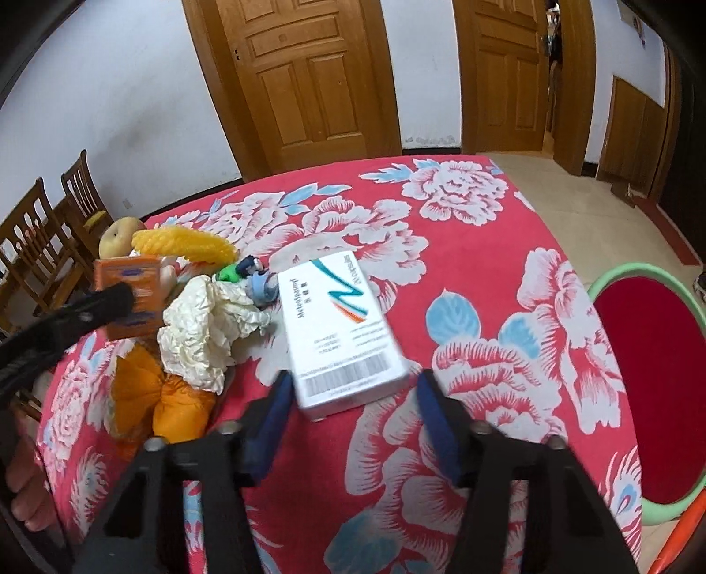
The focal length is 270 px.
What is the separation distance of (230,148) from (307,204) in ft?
4.95

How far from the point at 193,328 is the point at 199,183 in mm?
1876

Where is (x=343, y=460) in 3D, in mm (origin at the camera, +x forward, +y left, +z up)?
(109, 5, -69)

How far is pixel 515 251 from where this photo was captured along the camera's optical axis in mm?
171

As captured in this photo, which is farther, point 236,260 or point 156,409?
point 236,260

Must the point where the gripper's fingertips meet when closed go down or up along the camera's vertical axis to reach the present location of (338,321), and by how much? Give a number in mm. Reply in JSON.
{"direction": "up", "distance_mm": 29}

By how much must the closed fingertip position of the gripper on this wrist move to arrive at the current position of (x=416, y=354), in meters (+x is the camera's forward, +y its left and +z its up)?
(0.007, -0.031, 0.012)

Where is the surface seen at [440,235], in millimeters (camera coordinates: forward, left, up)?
(191, -65, 53)

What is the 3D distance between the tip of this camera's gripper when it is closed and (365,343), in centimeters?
2.1

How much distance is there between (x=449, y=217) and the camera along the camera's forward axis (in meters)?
0.20

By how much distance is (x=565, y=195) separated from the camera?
1115 mm

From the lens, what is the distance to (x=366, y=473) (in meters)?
0.10

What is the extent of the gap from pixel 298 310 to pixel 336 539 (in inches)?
4.56

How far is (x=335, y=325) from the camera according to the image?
13.2 cm

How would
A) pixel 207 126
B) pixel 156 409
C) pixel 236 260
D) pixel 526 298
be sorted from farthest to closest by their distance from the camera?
pixel 207 126
pixel 236 260
pixel 526 298
pixel 156 409

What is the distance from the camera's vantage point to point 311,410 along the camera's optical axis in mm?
112

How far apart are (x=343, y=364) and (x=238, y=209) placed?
24.2cm

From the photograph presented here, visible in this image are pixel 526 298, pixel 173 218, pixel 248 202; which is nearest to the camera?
pixel 526 298

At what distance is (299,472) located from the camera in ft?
0.35

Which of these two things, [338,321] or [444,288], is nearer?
[338,321]

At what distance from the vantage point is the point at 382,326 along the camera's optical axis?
128mm

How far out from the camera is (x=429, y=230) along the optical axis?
0.647 ft

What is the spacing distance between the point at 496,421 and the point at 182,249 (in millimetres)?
205

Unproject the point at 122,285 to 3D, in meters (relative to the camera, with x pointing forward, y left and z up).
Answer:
(0.112, 0.131, 0.012)

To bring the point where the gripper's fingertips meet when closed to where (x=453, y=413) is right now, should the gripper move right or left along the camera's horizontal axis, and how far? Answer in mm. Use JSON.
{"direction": "right", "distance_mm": 34}

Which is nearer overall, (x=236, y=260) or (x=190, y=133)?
(x=236, y=260)

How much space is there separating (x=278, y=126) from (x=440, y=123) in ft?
3.22
